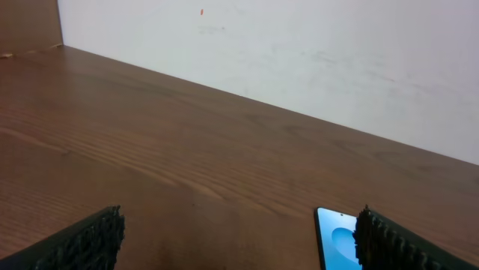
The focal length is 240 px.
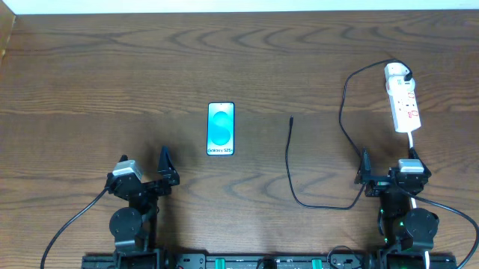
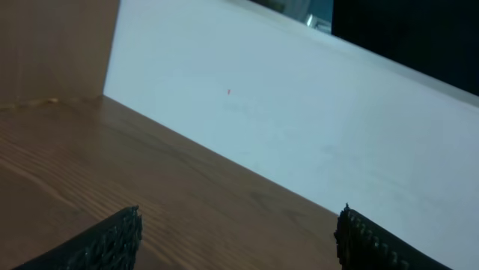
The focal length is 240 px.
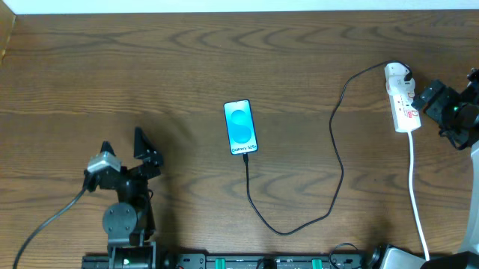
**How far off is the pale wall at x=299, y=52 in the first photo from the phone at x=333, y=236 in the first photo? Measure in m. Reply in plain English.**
approx 0.405 meters

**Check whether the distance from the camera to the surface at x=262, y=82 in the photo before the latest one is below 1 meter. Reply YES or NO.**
YES

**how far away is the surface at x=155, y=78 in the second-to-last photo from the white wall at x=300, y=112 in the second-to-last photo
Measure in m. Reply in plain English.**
~0.412 meters

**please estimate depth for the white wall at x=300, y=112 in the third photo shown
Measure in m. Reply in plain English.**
The white wall at x=300, y=112 in the third photo shown sits about 0.592 meters away.

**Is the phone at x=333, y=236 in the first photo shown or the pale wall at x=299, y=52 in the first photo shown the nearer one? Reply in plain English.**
Looks like the phone.

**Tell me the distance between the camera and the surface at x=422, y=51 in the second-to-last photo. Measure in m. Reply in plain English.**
Roughly 0.533 meters.

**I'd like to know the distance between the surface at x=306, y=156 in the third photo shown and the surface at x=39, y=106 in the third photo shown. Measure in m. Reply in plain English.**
The distance is about 0.646 meters.

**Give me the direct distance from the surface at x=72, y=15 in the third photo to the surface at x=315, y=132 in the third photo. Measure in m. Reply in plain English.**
Best guess: 0.628 meters.

